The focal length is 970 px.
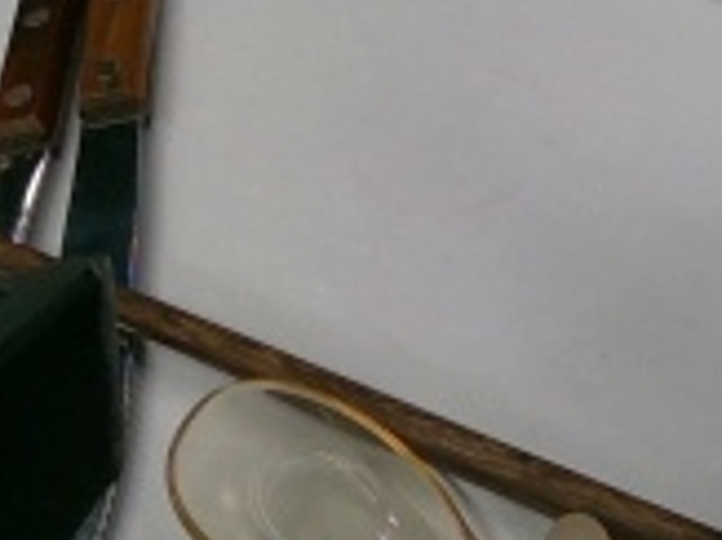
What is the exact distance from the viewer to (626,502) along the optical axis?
0.13m

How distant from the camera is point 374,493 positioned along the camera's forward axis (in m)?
0.14

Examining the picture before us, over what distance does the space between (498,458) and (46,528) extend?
71 millimetres

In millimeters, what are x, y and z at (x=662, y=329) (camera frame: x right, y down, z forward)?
(47, 9, 146)

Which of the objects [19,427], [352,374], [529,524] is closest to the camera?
[19,427]

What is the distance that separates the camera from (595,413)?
140mm

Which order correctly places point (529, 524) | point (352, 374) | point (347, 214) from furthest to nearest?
point (347, 214) → point (352, 374) → point (529, 524)

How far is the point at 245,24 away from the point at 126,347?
8.7cm

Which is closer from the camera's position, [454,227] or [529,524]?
[529,524]

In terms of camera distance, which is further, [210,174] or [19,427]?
[210,174]

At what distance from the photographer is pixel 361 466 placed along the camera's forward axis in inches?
5.67

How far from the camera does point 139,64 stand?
206mm

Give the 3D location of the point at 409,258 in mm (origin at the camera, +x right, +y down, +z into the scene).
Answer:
(9, -2, 167)

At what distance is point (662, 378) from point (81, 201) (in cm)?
11.1

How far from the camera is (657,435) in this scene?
13.6 cm

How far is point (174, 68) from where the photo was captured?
0.22 meters

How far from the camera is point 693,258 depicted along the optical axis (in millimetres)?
152

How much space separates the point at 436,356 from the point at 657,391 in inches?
1.37

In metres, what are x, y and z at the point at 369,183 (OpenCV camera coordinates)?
(0.002, -0.016, 0.180)

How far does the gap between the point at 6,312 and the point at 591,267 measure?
0.333ft

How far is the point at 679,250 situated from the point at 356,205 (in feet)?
0.19

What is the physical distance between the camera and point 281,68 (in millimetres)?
207

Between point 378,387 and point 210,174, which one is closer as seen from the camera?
point 378,387
